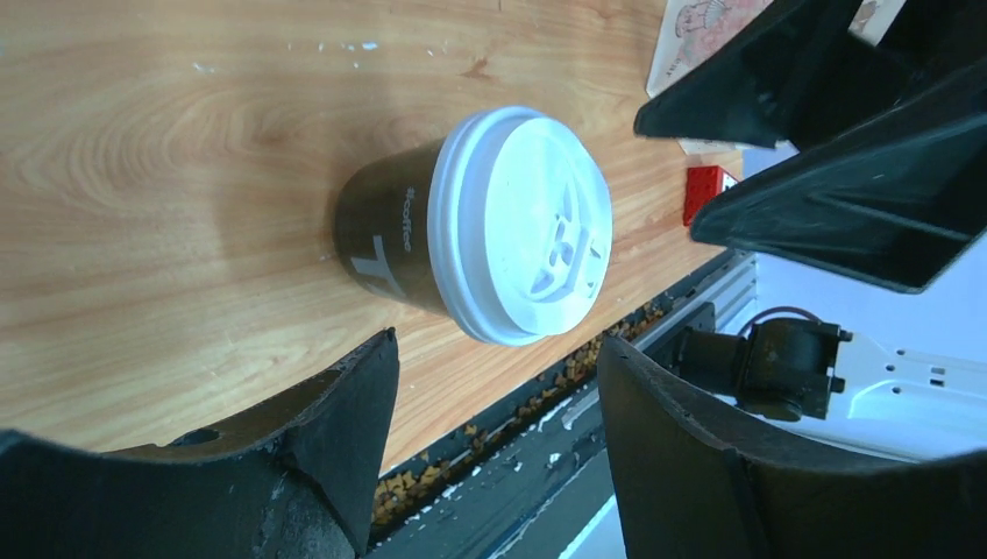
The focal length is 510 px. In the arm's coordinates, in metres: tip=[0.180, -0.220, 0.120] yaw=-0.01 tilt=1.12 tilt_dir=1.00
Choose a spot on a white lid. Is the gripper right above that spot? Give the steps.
White lid: pixel (519, 198)
Where the gripper would land: (310, 316)
Offset right in the picture ≈ 0.023 m
Offset up in the picture ≈ 0.046 m
Picture right, in the arm's axes = (cos(yaw), sin(yaw)) = (cos(-0.01), sin(-0.01)) = (1.000, -0.010)
Picture up, in the arm's axes = (-sin(yaw), cos(yaw)) = (0.010, 1.000)
Move = offset right × picture right + offset up × picture up = 0.023 × (1.000, -0.010) + 0.046 × (0.010, 1.000) = (0.023, 0.046) m
Target = tip + move = (0.180, -0.220) + (0.023, 0.046) = (0.203, -0.174) m
Distance to move = √(0.023² + 0.046²) = 0.051 m
Lined up (within 0.02 m)? 0.051 ≥ 0.02, so no
